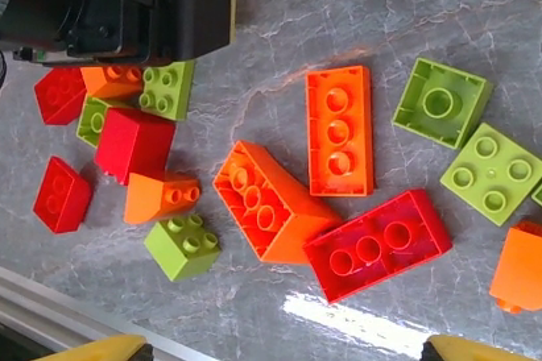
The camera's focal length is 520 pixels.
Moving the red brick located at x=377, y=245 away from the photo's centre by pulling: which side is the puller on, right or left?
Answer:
right
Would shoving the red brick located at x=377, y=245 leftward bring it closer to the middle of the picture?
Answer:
yes
